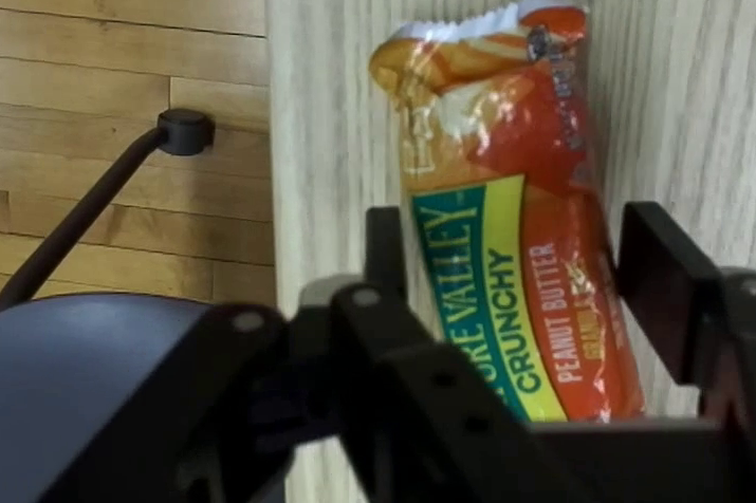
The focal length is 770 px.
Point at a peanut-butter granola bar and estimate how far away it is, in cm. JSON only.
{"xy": [509, 189], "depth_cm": 16.2}
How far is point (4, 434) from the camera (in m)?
0.547
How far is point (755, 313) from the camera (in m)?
0.114
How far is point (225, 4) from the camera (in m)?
0.898
